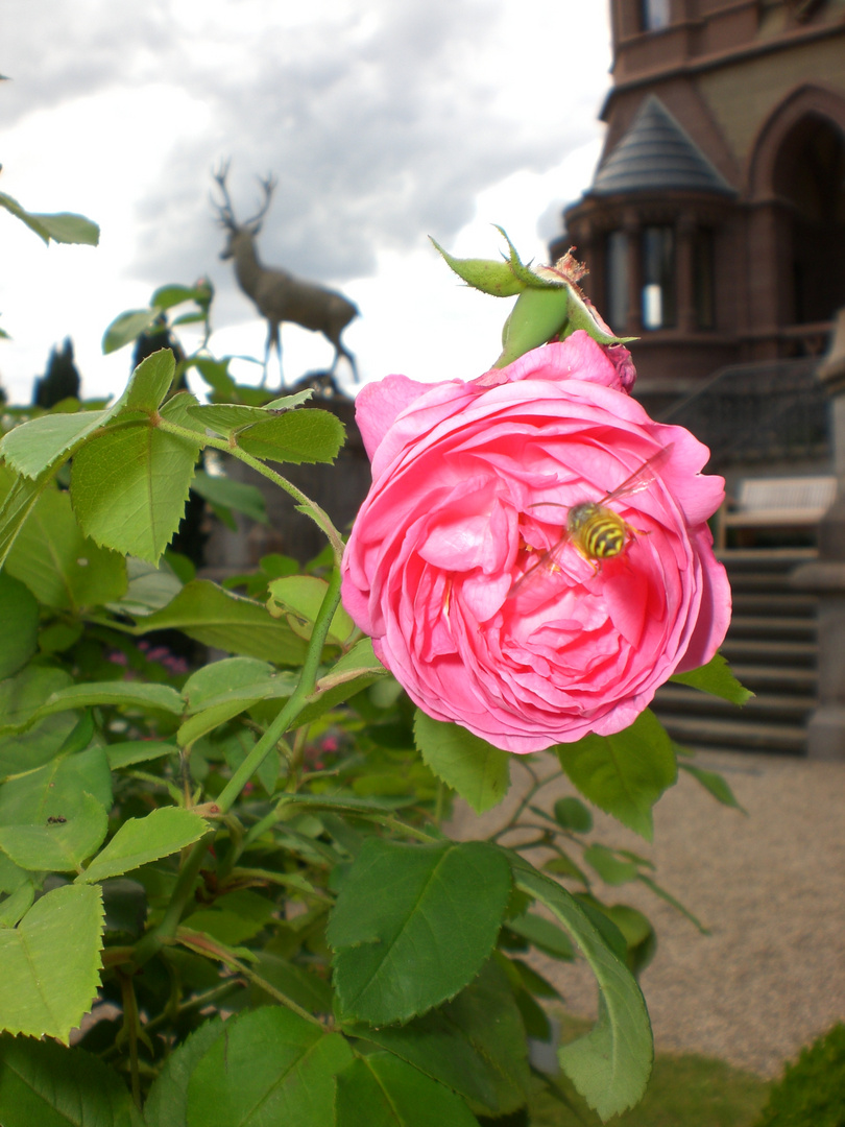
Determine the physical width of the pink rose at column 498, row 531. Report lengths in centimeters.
8.4 centimeters
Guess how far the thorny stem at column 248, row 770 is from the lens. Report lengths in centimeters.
26.3 centimeters
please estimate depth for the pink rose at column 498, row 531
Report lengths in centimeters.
26.0 centimeters
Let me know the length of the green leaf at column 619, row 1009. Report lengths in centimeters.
5.9 centimeters
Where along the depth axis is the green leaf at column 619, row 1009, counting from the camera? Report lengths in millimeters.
262 millimeters
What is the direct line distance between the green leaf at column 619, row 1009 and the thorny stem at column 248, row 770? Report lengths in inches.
3.8 inches
